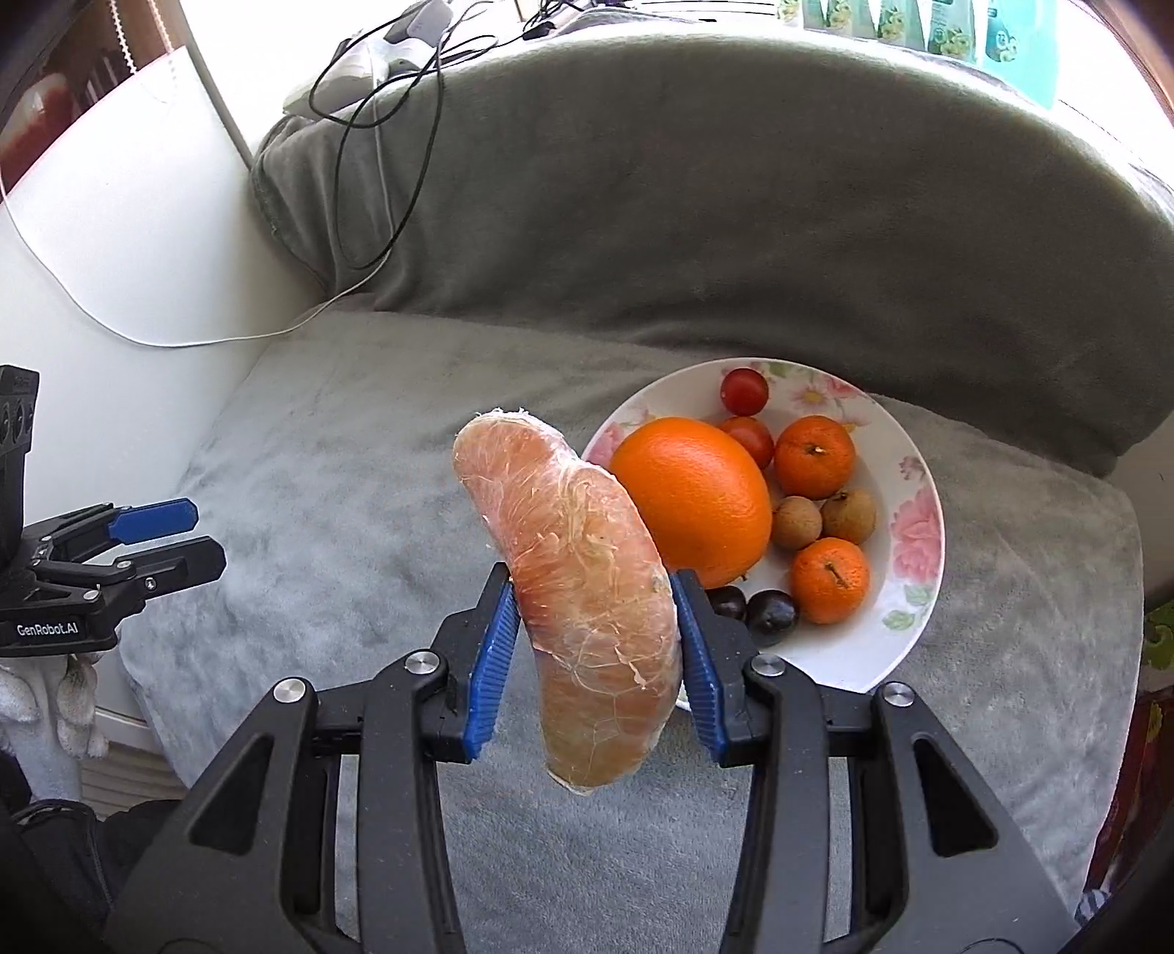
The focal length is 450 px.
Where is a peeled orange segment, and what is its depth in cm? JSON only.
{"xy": [588, 574], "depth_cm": 10.0}
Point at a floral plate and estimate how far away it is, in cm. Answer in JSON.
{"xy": [853, 654], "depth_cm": 15.3}
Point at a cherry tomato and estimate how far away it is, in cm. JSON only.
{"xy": [743, 389], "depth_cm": 21.4}
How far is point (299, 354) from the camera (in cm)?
38.5
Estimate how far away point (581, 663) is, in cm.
9.7
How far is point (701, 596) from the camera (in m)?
0.103
